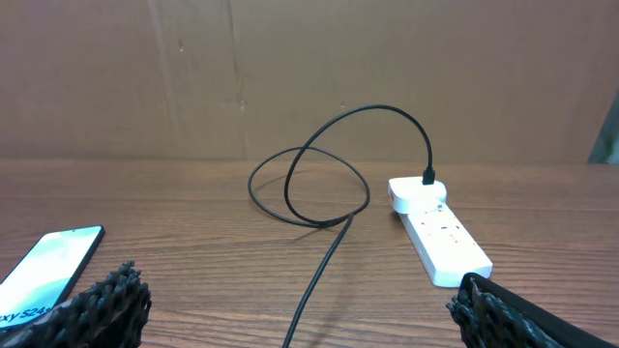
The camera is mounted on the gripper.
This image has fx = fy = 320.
- If the gripper moves 20in in the direction it points, is it still short of the phone, or not? Write 1 for yes and 0 for no.
= 0
- How far must I translate sideways so my jaws align with the phone? I need it in inches. Count left as positive.
= 11.5
